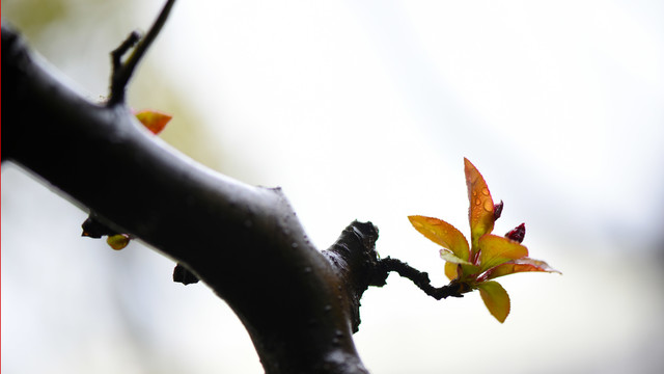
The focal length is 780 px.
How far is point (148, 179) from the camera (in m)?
0.16
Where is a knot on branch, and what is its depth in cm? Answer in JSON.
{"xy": [355, 263], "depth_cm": 20.3}
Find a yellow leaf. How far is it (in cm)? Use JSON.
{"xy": [478, 204], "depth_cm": 22.9}
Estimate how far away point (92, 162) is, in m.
0.16
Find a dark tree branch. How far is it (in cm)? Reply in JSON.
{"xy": [414, 277], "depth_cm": 22.0}
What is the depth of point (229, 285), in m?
0.17
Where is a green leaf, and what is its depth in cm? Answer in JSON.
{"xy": [520, 267], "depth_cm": 22.0}
